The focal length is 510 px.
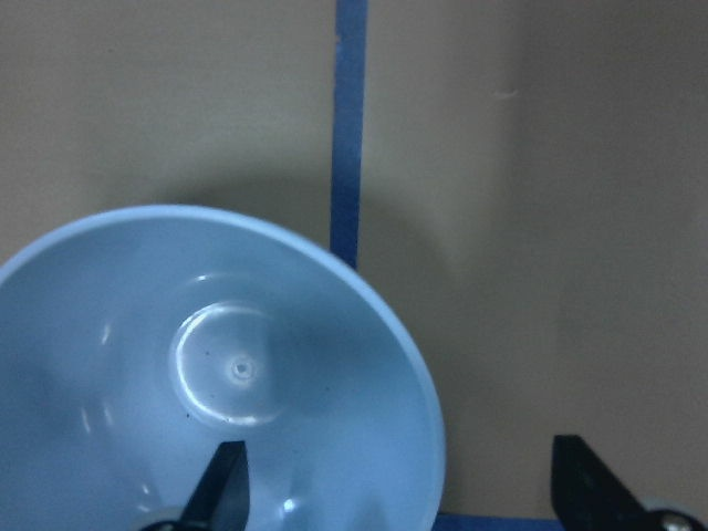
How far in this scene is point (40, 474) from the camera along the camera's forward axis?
15.7 centimetres

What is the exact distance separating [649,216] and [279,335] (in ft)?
0.444

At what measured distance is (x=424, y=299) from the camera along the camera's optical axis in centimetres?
18.5

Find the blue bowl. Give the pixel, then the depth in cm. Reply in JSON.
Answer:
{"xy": [221, 366], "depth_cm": 18.8}

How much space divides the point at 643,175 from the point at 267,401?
0.504 feet

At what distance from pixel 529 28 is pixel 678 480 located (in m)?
0.179

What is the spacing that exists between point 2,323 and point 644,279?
204 mm

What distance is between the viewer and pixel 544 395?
19.3cm

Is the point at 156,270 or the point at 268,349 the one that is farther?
the point at 268,349

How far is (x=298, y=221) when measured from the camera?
7.08 inches

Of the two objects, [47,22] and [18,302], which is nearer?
[18,302]

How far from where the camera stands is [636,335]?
186 millimetres

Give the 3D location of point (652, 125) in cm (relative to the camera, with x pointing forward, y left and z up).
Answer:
(16.9, -9.7, 4.7)

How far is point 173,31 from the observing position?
0.166 m

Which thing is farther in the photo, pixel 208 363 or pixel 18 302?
pixel 208 363

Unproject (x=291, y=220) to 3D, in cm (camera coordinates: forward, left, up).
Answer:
(18.0, 2.3, 1.6)

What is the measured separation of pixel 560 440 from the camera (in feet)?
0.439

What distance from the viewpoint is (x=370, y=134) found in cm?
17.2
